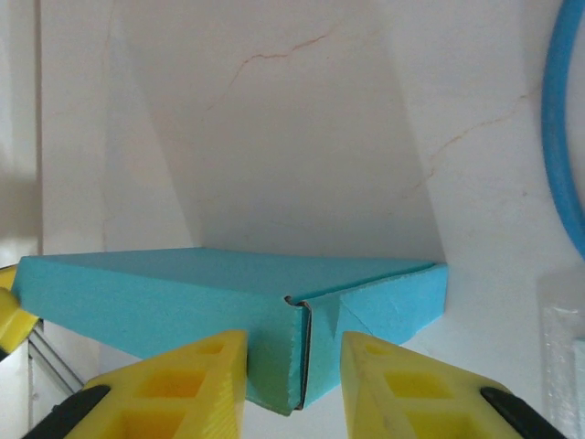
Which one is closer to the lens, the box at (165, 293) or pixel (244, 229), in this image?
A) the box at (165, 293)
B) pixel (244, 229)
A
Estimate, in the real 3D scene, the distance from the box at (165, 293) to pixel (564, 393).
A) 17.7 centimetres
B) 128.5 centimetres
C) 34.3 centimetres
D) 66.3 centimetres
A
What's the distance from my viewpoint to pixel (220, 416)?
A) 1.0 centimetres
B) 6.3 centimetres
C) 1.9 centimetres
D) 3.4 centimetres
B
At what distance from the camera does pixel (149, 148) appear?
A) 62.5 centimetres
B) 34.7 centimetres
B
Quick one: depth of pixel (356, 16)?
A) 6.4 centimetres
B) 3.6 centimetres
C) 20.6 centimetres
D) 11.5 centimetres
C
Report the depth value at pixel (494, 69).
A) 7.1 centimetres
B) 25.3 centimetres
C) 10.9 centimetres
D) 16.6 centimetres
D
